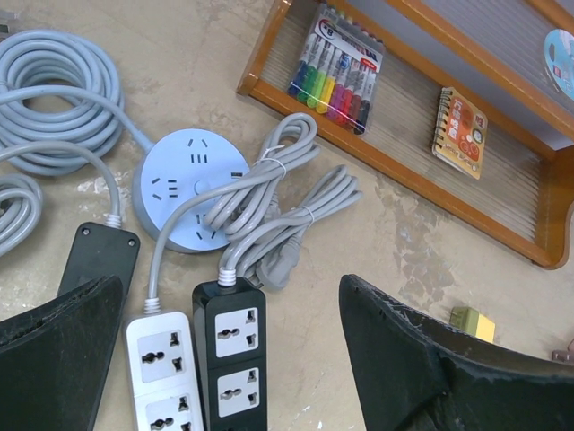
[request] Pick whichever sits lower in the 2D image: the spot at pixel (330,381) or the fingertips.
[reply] the spot at pixel (330,381)
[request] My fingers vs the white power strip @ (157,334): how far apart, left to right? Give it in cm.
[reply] 6.3 centimetres to the left
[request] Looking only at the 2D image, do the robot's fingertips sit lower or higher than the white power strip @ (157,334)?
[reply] higher
